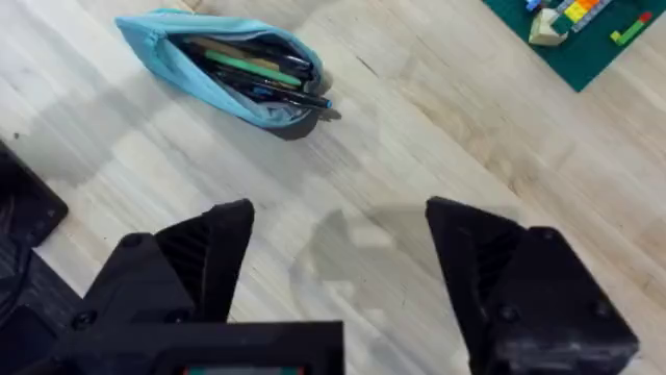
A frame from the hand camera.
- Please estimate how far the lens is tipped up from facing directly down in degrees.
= 5
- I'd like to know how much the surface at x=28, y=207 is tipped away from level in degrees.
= 3
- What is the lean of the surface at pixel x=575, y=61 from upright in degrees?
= 89
